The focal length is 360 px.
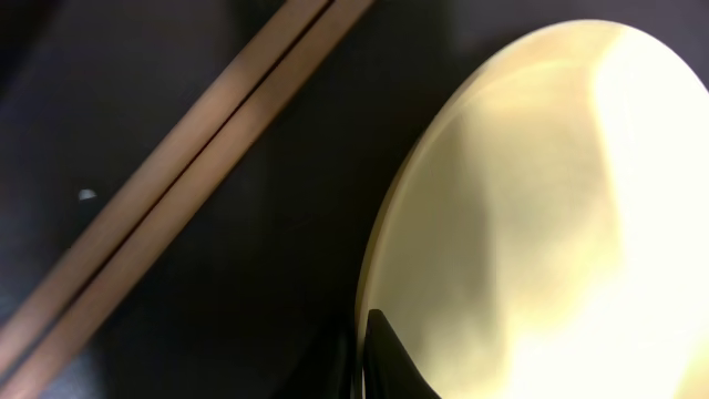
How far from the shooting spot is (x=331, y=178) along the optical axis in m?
0.10

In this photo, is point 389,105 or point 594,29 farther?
point 594,29

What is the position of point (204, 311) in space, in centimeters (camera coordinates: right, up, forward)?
(-3.7, -2.7, 8.6)

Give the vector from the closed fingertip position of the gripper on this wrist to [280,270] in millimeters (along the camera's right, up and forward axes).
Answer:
(-19, 15, -2)

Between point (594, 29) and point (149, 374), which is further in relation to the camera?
point (594, 29)

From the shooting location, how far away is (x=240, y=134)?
0.289 feet

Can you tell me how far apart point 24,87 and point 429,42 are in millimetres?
99

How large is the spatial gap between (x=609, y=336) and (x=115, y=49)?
192mm

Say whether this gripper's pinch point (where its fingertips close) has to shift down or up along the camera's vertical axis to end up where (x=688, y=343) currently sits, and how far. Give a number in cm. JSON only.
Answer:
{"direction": "down", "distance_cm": 2.9}

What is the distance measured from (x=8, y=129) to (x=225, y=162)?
4.1 cm

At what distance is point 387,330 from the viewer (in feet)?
0.26

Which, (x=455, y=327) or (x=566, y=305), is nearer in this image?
(x=455, y=327)

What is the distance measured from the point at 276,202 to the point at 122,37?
1.94 inches

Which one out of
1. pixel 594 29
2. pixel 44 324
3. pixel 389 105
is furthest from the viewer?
pixel 594 29

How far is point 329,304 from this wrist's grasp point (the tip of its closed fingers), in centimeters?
0.9

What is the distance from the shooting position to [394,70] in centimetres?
10.5

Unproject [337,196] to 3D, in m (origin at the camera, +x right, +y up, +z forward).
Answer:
(-0.005, 0.001, 0.099)

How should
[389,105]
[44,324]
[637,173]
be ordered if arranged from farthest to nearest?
[637,173] → [389,105] → [44,324]

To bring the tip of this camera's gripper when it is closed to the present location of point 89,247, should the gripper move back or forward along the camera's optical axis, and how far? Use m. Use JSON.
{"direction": "back", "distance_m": 0.019}

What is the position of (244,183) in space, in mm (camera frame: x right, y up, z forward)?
(-28, 4, 89)

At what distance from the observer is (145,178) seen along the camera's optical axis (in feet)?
0.26

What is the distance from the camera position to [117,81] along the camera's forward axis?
0.08m

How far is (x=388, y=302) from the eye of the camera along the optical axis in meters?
0.10

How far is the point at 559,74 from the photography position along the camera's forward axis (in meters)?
0.13

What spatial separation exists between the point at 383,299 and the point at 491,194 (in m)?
0.05

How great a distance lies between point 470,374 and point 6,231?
0.415 feet

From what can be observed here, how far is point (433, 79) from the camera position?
11.1 cm
